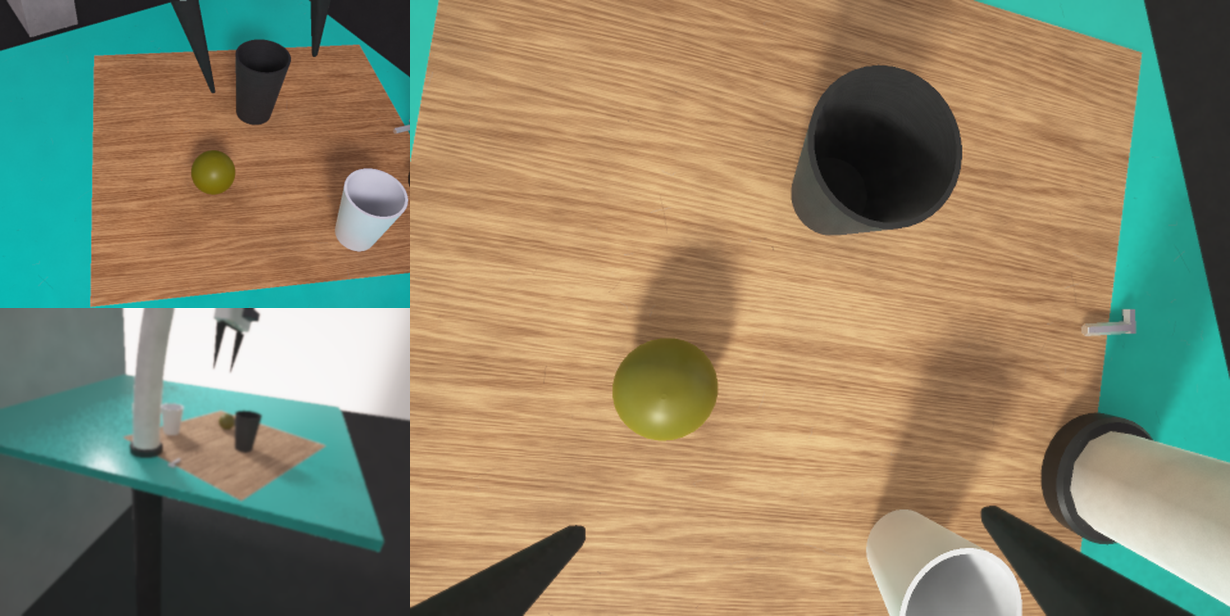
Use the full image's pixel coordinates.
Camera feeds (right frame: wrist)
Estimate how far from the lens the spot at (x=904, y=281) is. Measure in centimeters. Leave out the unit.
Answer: 36.2
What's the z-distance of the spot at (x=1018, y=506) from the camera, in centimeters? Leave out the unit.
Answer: 38.1
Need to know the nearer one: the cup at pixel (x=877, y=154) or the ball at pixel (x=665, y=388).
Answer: ball
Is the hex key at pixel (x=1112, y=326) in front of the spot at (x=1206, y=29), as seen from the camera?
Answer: yes
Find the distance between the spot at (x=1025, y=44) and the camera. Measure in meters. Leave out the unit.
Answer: 0.384
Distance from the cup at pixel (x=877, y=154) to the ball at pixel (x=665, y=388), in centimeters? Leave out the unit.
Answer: 18.2
